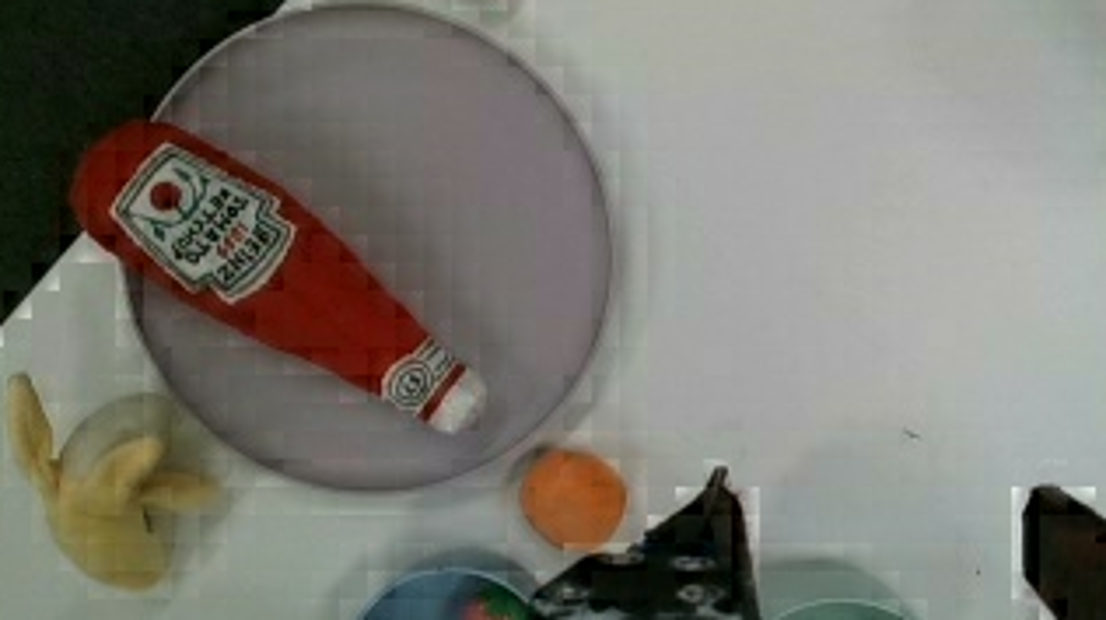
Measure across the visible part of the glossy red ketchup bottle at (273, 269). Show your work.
Actual size ≈ 6.3 cm
Opposite edges: (238, 327), (309, 214)
Size in the image = sqrt((309 - 238)^2 + (327 - 214)^2) = 133 px
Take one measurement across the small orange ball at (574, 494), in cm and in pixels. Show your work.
Actual size ≈ 5.0 cm
Opposite edges: (574, 450), (574, 548)
Size in the image = 548 - 450 = 98 px
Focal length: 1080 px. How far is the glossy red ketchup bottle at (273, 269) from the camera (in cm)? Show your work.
Distance from the camera = focal length * actual size / size in the image = 1080 * 6.3 / 133 = 51.2 cm
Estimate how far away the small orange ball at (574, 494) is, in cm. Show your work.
Distance from the camera = focal length * actual size / size in the image = 1080 * 5.0 / 98 = 55.1 cm
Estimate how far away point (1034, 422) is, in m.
0.58
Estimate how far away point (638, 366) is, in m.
0.57
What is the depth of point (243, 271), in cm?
50.3
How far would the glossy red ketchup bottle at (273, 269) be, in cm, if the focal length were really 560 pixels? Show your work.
Distance from the camera = focal length * actual size / size in the image = 560 * 6.3 / 133 = 26.5 cm
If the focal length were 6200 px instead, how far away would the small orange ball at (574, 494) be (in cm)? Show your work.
Distance from the camera = focal length * actual size / size in the image = 6200 * 5.0 / 98 = 316.3 cm
